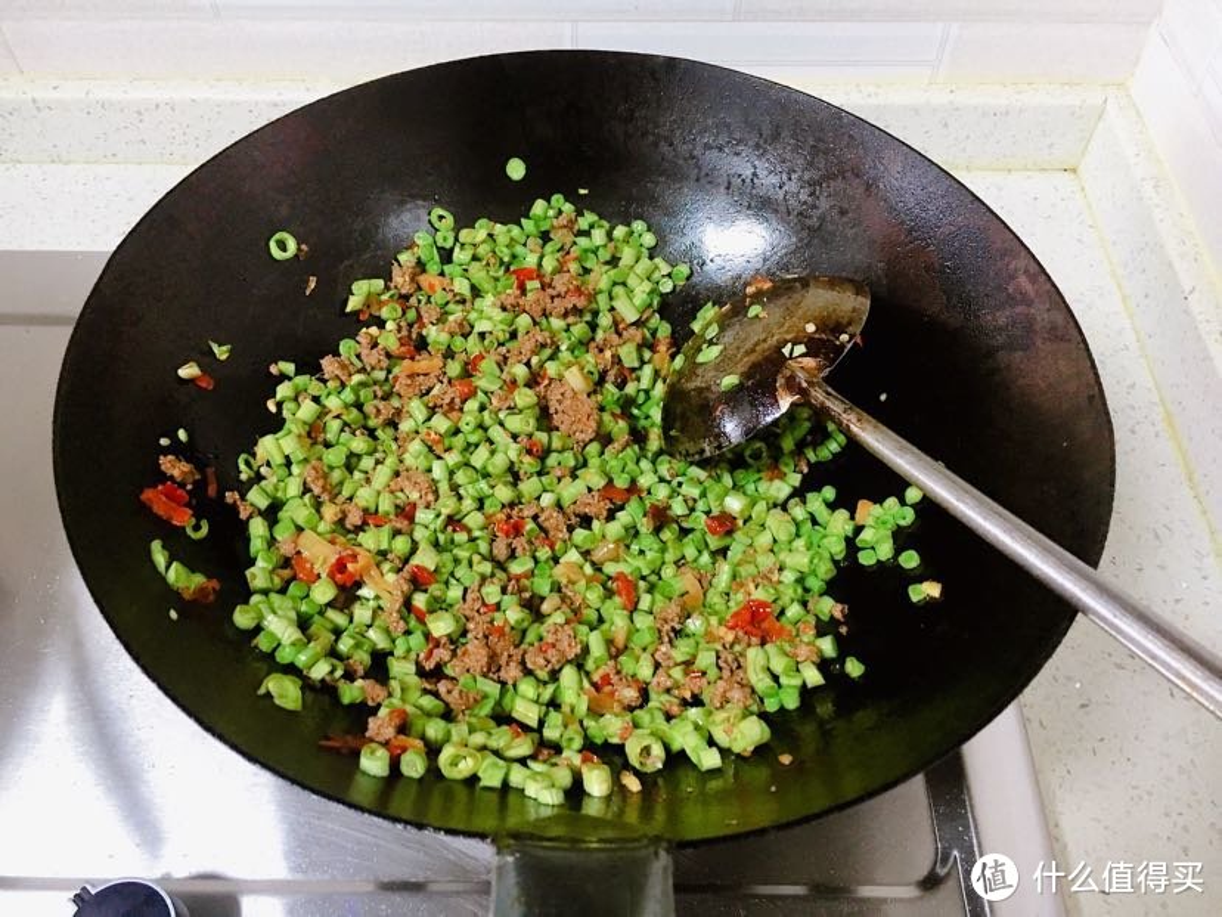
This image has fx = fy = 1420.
What is the distance between the camera and the wok handle at (582,877)? A rough figure will do. Spell it out. -> three hundred forty-five millimetres
the stir-fried dish how wide
A rough figure will do. Spell it out. -> two hundred thirty millimetres
Report the depth value at the stir-fried dish. A rough figure will do. Spell it out. -> four hundred fifty-three millimetres
how far apart the stir-fried dish at (532,526) and the wok handle at (582,877)
A rough figure will do. Spell it out. -> one hundred thirty-six millimetres
